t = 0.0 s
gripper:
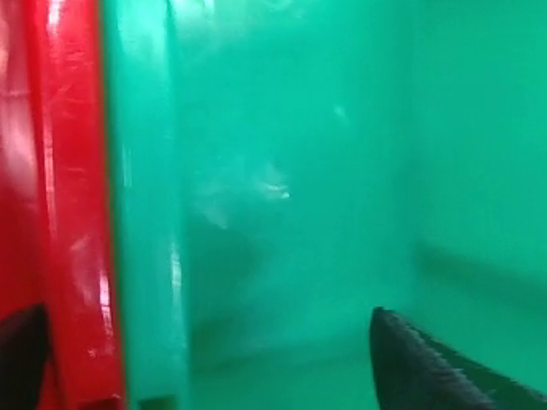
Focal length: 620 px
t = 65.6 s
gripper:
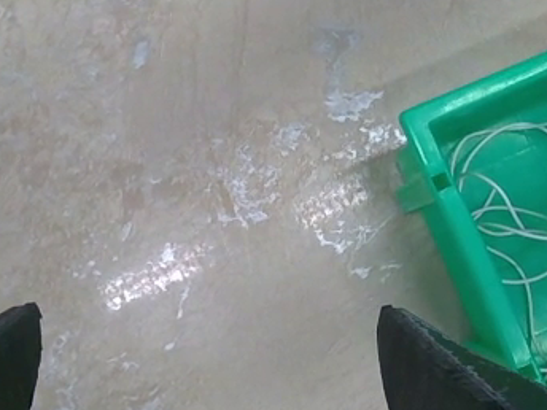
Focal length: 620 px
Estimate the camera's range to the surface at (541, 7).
Estimated at 36.1 cm.

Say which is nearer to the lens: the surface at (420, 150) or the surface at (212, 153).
The surface at (420, 150), by the look of it.

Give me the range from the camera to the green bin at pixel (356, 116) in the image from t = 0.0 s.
It's roughly 19.7 cm from the lens.

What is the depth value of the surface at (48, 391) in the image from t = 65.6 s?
Maybe 34.0 cm.

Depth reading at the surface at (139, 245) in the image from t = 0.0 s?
Roughly 10.0 cm from the viewpoint.

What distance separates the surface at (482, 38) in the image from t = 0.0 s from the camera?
18.0 cm from the camera.

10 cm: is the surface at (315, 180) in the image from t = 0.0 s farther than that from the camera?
yes

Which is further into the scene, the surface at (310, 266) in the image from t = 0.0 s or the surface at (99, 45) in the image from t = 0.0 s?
The surface at (310, 266) in the image from t = 0.0 s.

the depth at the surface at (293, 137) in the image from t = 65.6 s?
Its depth is about 35.4 cm.

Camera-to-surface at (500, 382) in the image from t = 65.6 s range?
9.9 cm.

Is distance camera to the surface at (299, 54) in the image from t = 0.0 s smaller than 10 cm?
no

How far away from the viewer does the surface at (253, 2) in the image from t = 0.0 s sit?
18.0 cm or so.

